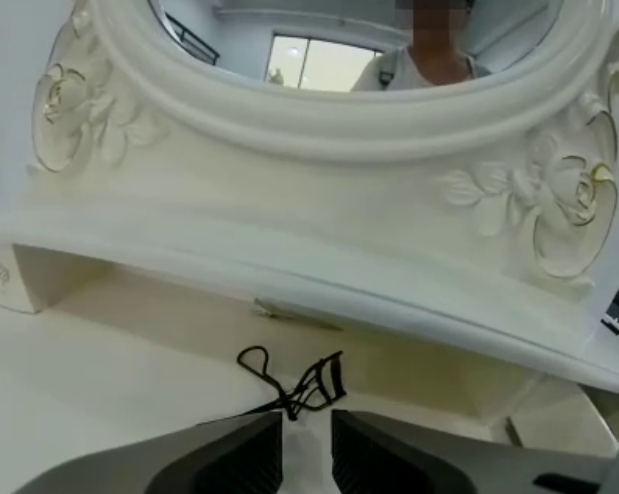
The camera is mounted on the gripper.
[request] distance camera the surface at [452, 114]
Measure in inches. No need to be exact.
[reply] around 6 inches
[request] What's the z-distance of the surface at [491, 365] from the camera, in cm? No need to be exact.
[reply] around 14 centimetres
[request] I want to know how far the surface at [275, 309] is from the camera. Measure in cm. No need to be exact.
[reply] around 21 centimetres
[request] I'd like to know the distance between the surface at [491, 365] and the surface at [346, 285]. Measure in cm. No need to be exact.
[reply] around 15 centimetres
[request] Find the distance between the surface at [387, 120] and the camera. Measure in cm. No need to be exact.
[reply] around 16 centimetres
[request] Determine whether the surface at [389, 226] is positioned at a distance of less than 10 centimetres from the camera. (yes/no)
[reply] no
